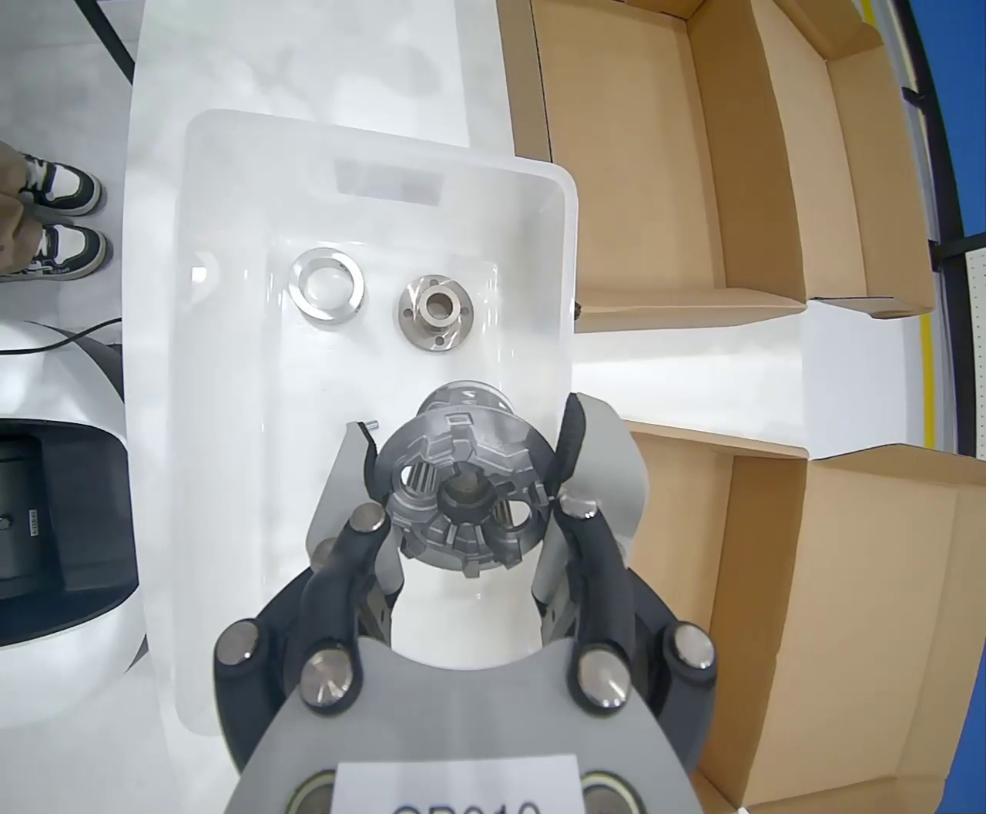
Find the true width of the flanged hub.
(A) 57 mm
(B) 29 mm
(C) 7 mm
(D) 14 mm
A
The flanged hub — depth?
(A) 135 mm
(B) 282 mm
B
Calculate the distance from the grey cylindrical gear carrier at x=466, y=494 to the flanged hub at x=437, y=307.
(A) 336 mm
(B) 197 mm
B
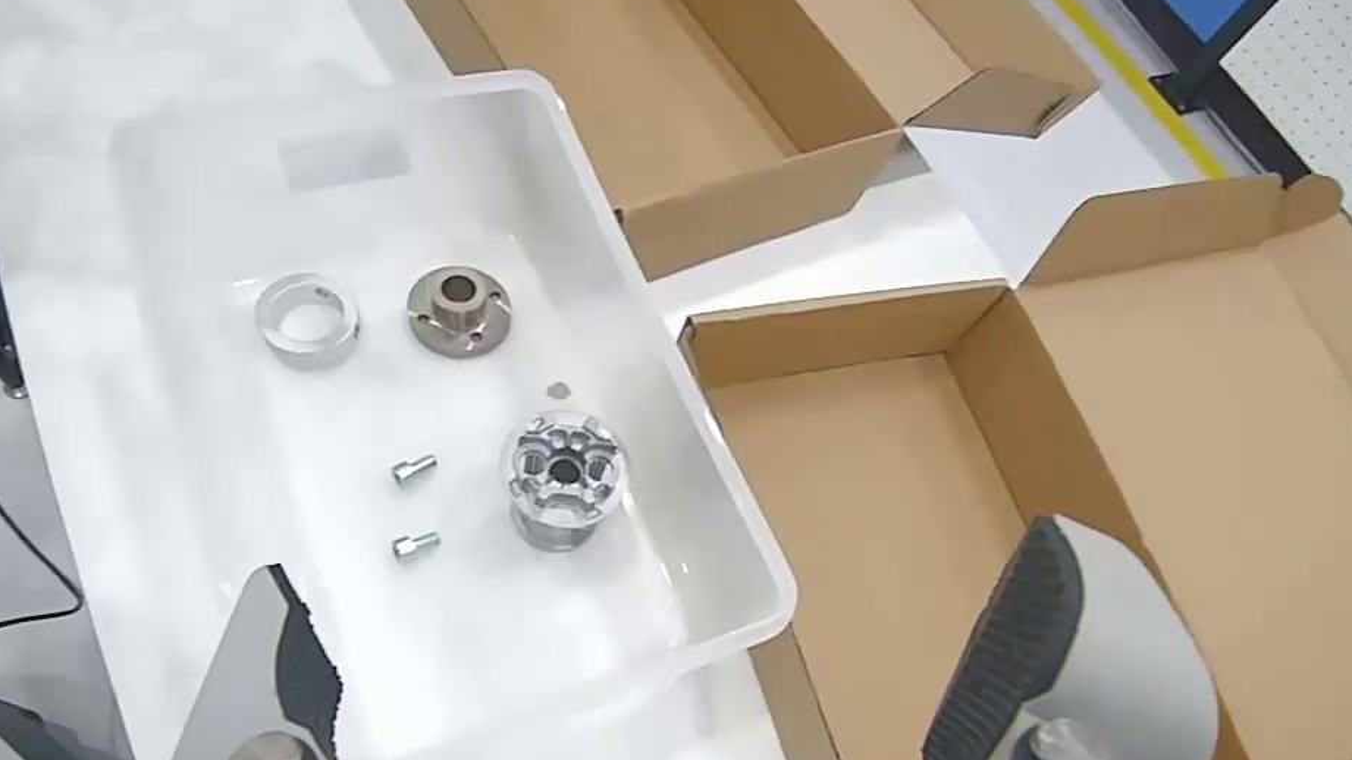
The upright slotted spool — depth?
(A) 190 mm
(B) 71 mm
(C) 116 mm
(D) 312 mm
D
Calculate the distance from the flanged hub at x=455, y=310 to the upright slotted spool at x=557, y=481.
(A) 184 mm
(B) 127 mm
B
